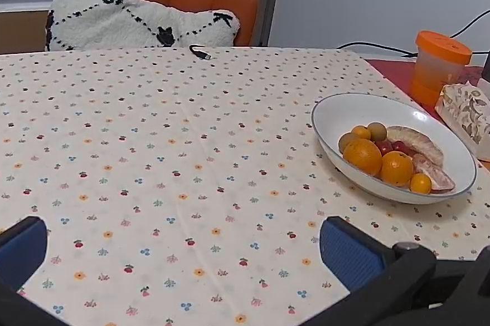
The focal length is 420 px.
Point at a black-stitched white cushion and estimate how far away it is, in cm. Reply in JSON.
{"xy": [82, 20], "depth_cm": 95.3}
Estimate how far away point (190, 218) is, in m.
0.348
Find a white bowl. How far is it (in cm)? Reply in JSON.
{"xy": [336, 115], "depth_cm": 48.0}
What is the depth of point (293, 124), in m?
0.500
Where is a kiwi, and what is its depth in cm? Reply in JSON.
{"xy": [379, 128], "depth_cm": 45.7}
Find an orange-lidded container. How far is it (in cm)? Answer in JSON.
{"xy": [441, 60], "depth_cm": 56.1}
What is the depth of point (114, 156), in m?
0.412
